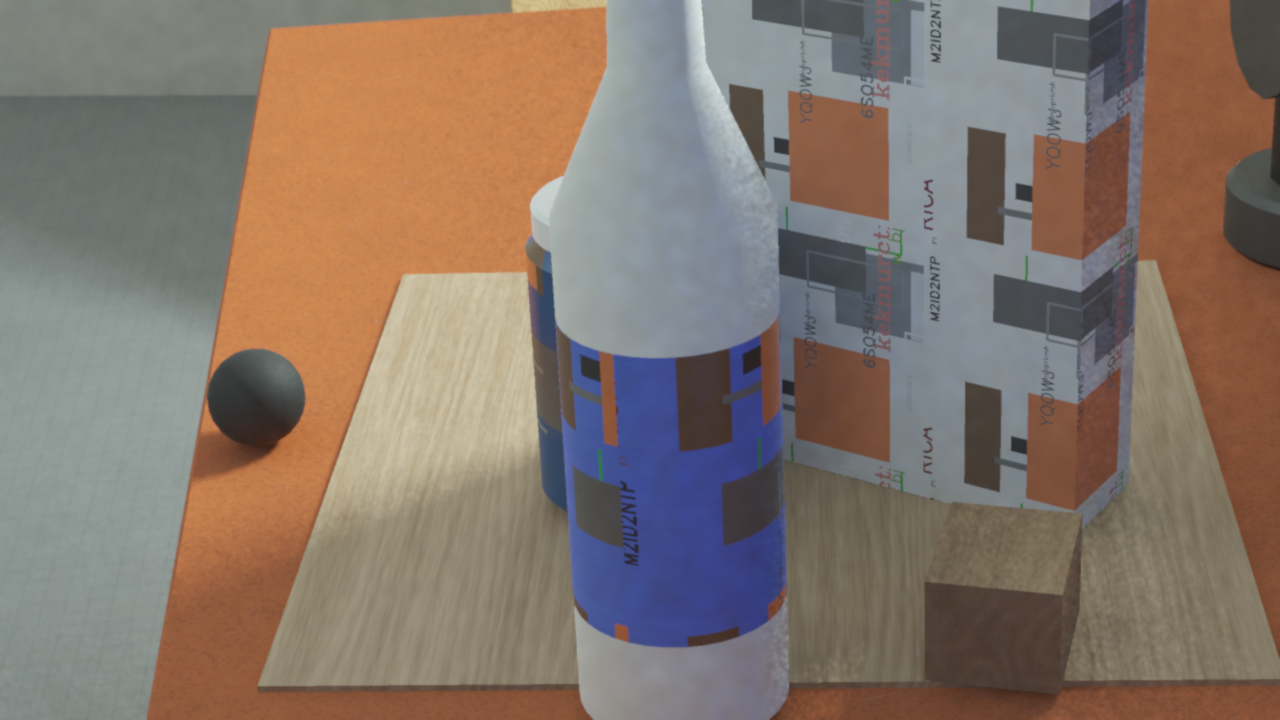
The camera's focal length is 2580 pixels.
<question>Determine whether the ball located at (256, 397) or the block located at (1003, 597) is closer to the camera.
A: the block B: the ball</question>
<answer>A</answer>
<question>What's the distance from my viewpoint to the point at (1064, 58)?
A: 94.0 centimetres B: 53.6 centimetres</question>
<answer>A</answer>
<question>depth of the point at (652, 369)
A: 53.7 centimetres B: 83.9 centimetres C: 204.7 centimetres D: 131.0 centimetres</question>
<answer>B</answer>
